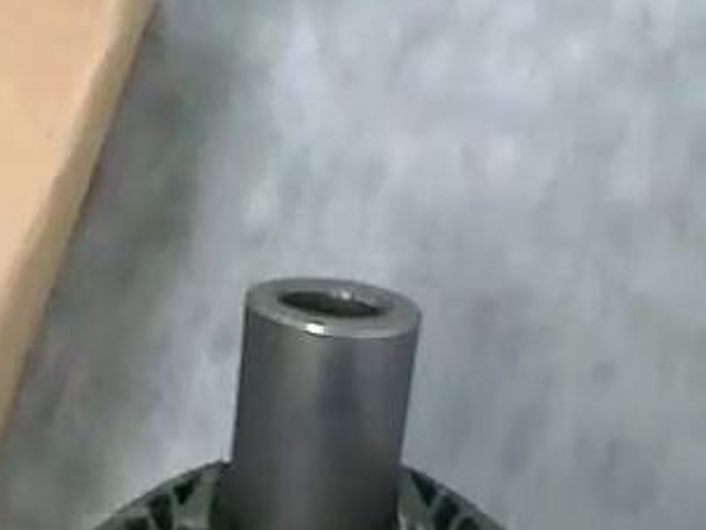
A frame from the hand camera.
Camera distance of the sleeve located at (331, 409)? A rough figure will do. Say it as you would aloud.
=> one hundred seven millimetres
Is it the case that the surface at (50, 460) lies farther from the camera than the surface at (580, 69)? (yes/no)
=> no
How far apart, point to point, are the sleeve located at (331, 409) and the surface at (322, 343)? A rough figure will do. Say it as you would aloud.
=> seven millimetres
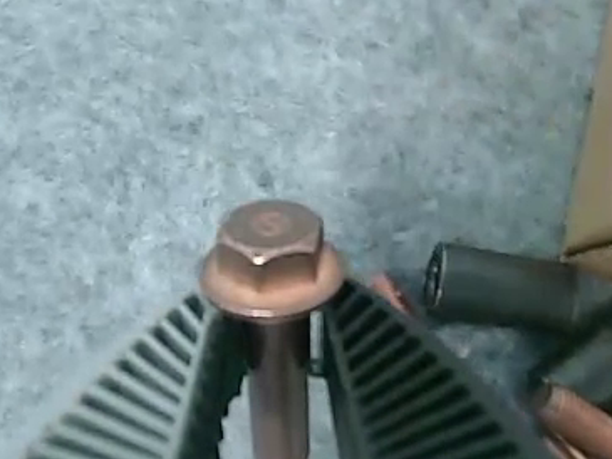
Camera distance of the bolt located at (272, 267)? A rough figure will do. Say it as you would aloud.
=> one hundred eight millimetres
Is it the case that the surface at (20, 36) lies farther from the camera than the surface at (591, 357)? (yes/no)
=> yes
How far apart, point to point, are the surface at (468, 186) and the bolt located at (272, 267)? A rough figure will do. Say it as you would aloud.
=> one hundred three millimetres
